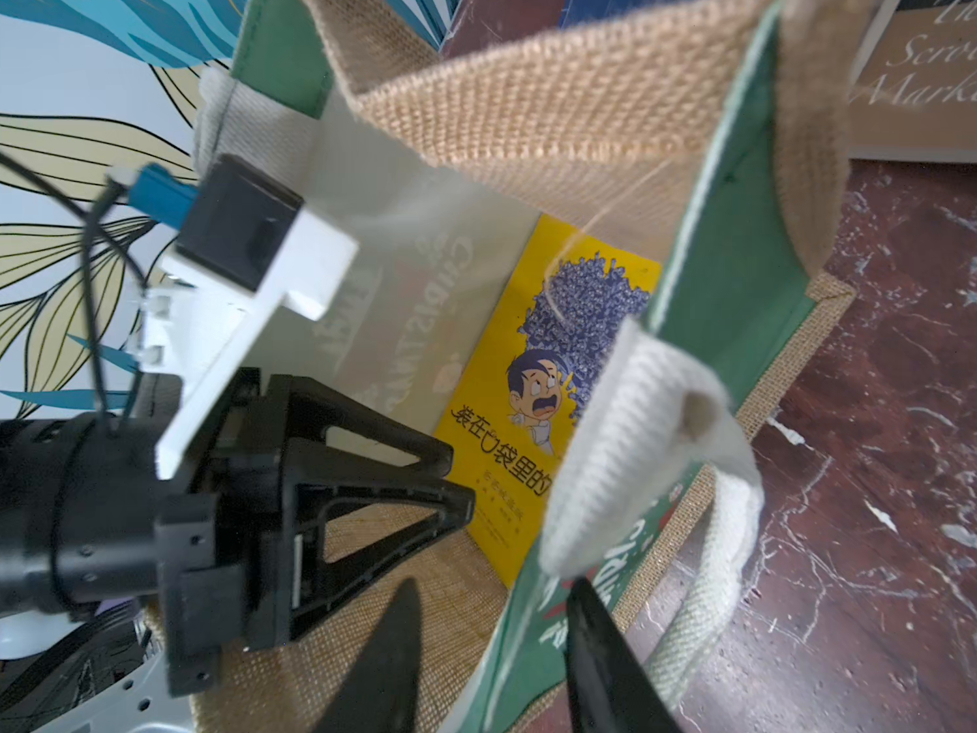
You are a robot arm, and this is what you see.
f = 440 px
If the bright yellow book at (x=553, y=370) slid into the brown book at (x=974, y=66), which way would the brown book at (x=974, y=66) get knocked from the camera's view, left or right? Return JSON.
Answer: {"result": "right"}
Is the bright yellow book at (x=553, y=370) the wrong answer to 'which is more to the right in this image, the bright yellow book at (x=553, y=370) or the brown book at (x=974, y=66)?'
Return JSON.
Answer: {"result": "yes"}
